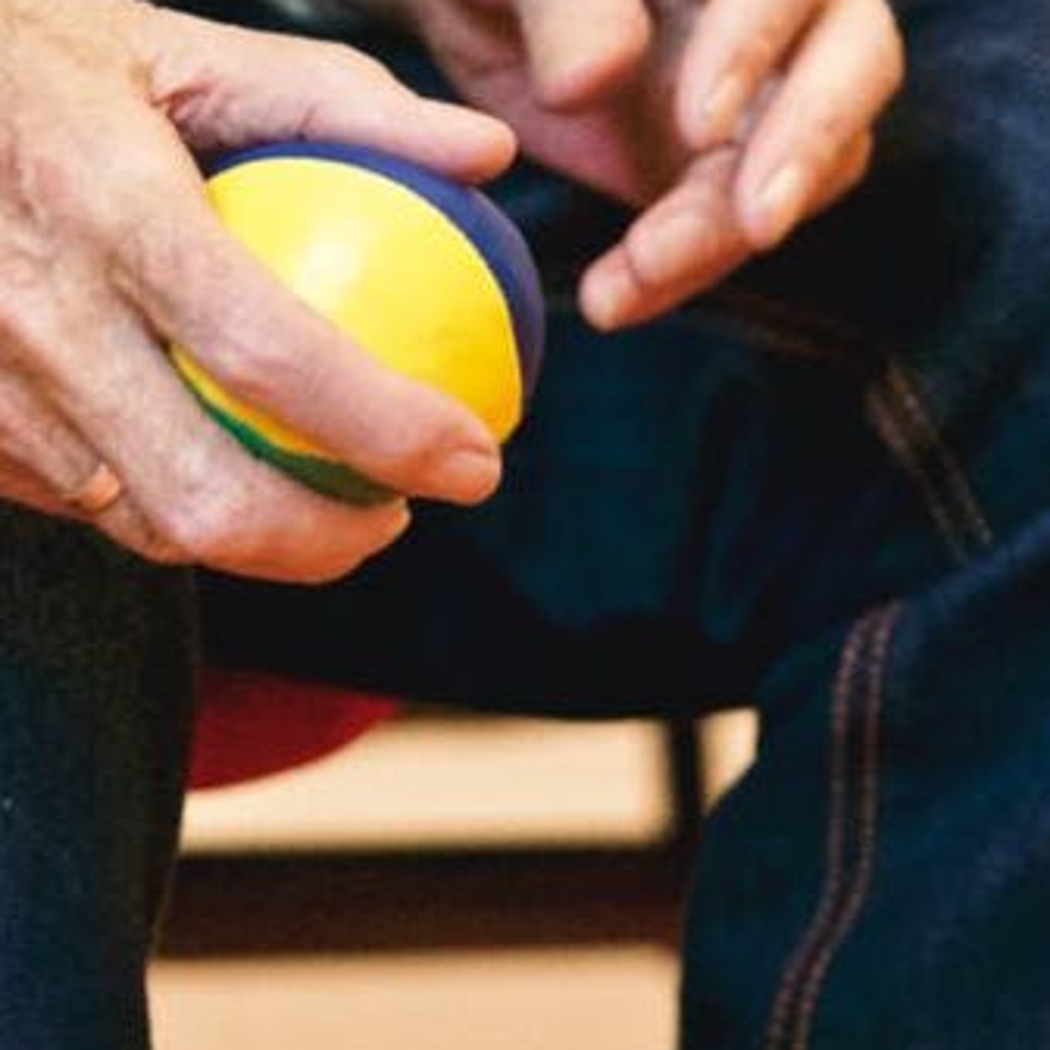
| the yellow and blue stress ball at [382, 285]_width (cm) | 6 |
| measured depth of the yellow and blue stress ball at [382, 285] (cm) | 86 |
